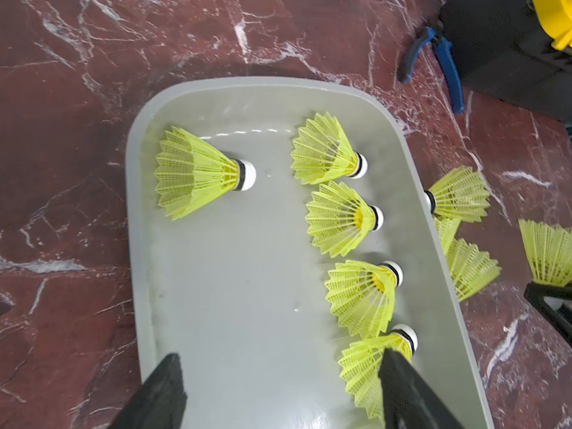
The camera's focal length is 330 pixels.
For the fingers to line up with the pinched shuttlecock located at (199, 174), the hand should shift 0.059 m to the left.
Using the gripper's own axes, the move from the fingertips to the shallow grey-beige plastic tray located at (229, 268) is 0.045 m to the left, 0.101 m down and 0.154 m forward.
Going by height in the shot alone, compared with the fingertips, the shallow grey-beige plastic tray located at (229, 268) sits higher.
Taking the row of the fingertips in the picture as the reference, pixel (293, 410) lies below it.
